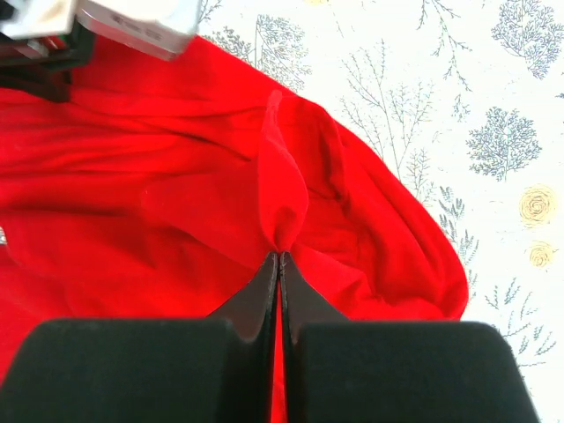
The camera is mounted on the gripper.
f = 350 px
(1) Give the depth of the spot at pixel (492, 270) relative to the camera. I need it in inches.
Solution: Roughly 11.3in.
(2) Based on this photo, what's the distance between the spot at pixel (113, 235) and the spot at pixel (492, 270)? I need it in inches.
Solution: Roughly 11.7in.
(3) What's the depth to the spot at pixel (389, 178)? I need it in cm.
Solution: Roughly 26.2cm.
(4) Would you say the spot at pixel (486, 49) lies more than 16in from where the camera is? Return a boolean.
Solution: False
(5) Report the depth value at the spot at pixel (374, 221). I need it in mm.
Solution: Roughly 253mm.
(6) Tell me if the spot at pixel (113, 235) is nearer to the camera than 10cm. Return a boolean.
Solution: False
